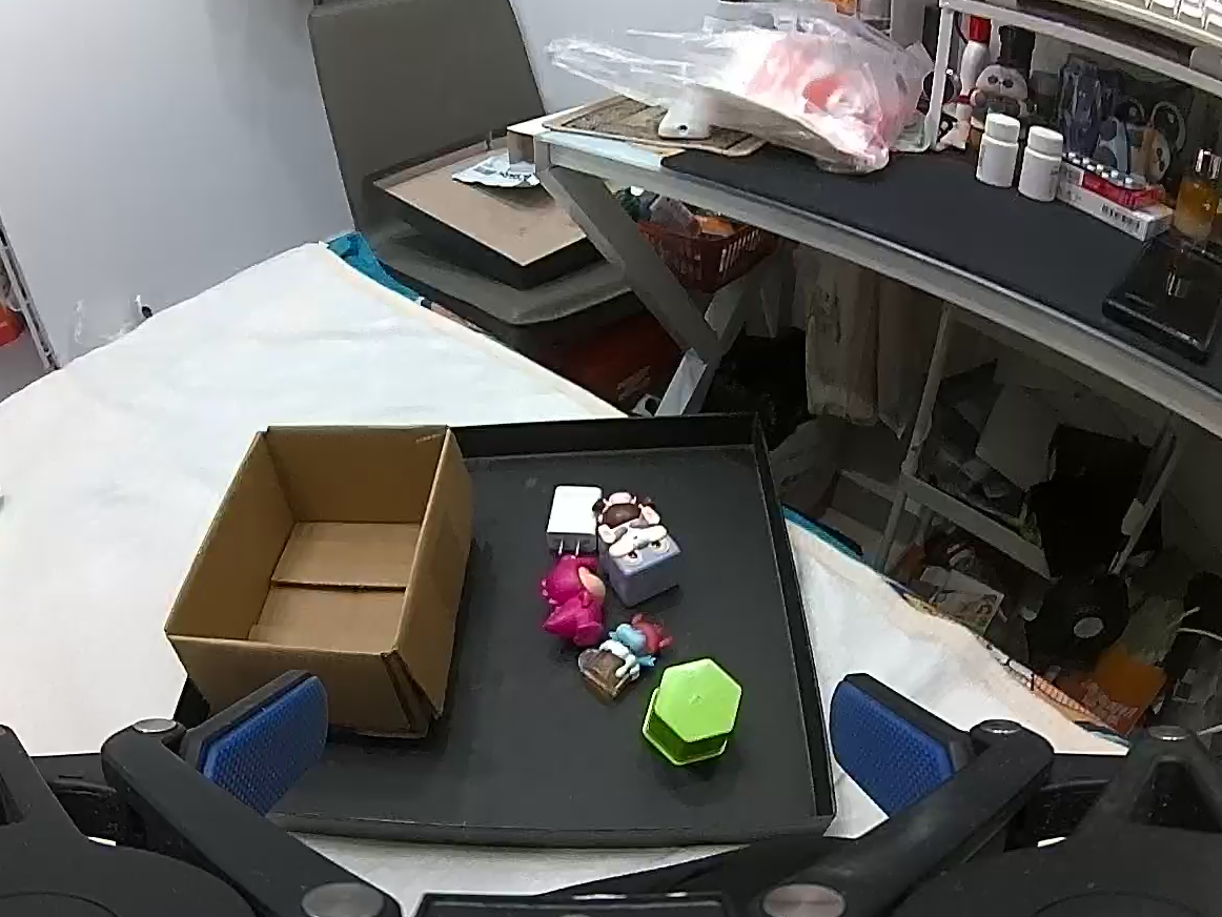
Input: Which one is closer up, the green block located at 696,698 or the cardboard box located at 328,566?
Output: green block
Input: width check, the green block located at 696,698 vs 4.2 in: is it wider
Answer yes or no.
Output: No.
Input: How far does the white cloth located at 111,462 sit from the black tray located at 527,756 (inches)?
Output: 21.1
